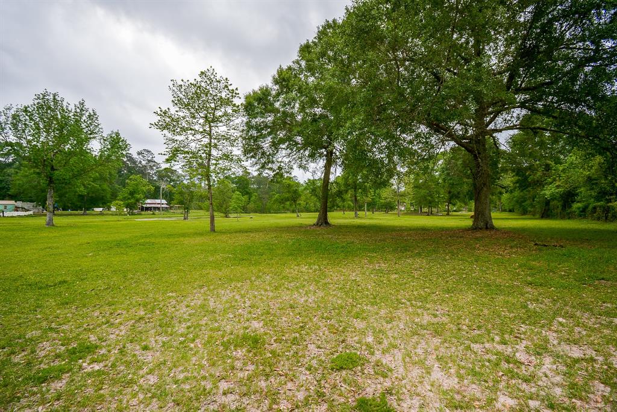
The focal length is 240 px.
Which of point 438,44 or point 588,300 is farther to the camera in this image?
point 438,44

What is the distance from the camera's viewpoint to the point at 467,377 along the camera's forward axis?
3.56 m

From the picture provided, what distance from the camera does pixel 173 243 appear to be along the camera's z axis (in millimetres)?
15602

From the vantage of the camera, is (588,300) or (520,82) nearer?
(588,300)

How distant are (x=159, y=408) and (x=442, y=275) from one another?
325 inches

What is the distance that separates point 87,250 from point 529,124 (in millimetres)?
27435

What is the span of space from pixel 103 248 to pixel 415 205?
2554 inches

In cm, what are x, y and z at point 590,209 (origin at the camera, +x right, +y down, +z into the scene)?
(3461, 48, 2934)

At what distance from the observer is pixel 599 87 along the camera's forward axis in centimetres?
1005

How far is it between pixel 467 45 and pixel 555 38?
338 centimetres

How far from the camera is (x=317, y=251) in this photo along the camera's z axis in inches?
487

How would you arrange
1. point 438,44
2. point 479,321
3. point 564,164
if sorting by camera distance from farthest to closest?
point 564,164, point 438,44, point 479,321

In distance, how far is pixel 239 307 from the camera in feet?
20.2

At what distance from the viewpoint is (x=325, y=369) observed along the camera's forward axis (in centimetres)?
385

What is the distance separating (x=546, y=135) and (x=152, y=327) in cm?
2559

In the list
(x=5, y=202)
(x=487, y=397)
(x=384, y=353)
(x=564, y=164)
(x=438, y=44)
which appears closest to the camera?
(x=487, y=397)

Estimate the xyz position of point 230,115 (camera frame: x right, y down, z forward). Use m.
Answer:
(-6.95, -8.08, 21.33)

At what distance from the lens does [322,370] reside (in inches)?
151

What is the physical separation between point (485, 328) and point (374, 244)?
355 inches

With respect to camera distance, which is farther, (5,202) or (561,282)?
(5,202)

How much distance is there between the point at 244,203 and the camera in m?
66.5

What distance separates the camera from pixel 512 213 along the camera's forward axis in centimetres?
5522

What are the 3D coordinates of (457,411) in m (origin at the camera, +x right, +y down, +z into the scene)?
(1.87, 2.57, 3.00)
